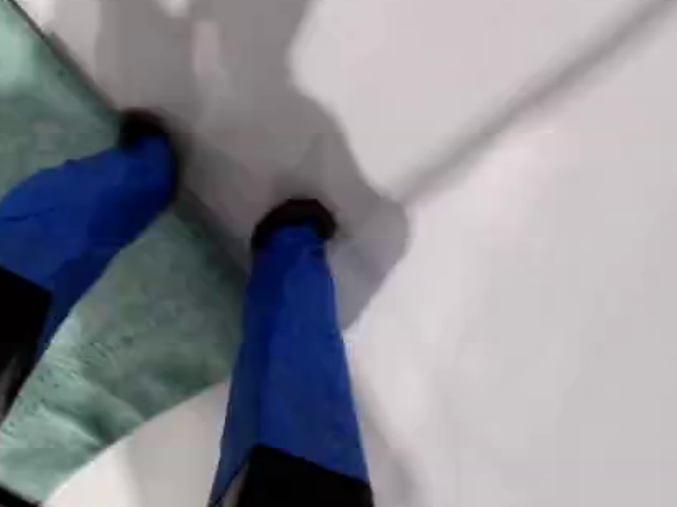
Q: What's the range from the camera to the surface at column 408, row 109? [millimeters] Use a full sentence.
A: The z-distance from the camera to the surface at column 408, row 109 is 190 mm.
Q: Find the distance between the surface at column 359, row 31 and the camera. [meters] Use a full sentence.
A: From the viewpoint of this photo, the surface at column 359, row 31 is 0.185 m away.
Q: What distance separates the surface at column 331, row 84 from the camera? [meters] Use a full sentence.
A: The surface at column 331, row 84 sits 0.192 m from the camera.
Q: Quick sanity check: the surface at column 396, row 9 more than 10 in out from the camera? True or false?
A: False
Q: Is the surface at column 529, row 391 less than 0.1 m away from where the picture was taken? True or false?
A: False
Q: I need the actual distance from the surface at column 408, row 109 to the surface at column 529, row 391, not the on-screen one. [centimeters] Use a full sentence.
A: The straight-line distance between the surface at column 408, row 109 and the surface at column 529, row 391 is 8.2 cm.
